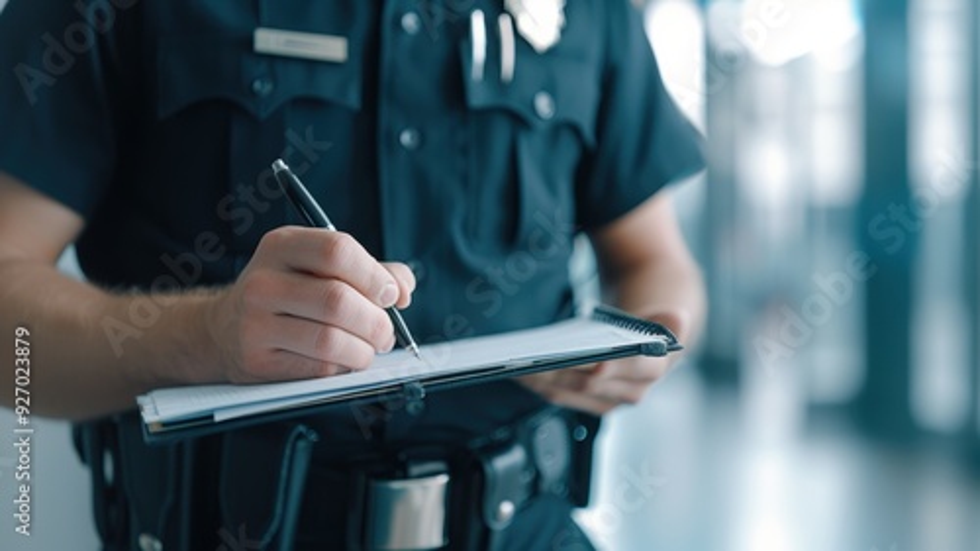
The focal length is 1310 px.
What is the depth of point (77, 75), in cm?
85.8
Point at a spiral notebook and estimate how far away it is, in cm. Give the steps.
Position in the image: (404, 373)
Opposite edges: (146, 420), (667, 330)
Size in the image = √((667 - 146)² + (420 - 330)²) = 529 px
Physical size ≈ 28.2 cm
Distance = focal length × physical size / size in the image = 1310 × 28.2 / 529 = 69.8 cm
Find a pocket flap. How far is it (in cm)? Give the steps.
Position in the image: (247, 77)
Opposite edges: (157, 69), (359, 85)
Size in the image = √((359 - 157)² + (85 - 69)²) = 203 px
Physical size ≈ 13.6 cm
Distance = focal length × physical size / size in the image = 1310 × 13.6 / 203 = 87.8 cm
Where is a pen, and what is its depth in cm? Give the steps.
Position in the image: (326, 224)
Opposite edges: (275, 161), (420, 357)
Size in the image = √((420 - 275)² + (357 - 161)²) = 244 px
Physical size ≈ 13.7 cm
Distance = focal length × physical size / size in the image = 1310 × 13.7 / 244 = 73.6 cm
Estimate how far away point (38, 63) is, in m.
0.859
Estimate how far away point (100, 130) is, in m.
0.869
